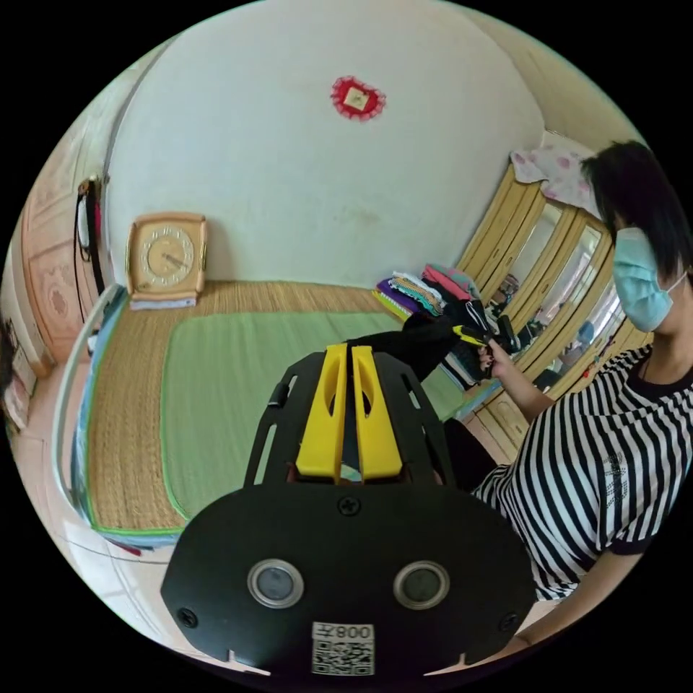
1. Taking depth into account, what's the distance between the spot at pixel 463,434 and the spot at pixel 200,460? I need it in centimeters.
Approx. 82.1 centimeters
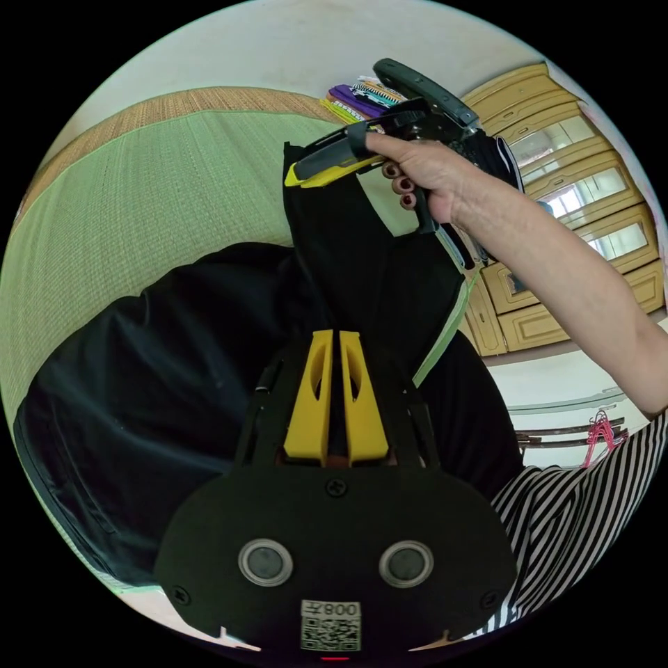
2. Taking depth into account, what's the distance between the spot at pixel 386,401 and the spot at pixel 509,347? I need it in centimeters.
Approx. 182.2 centimeters
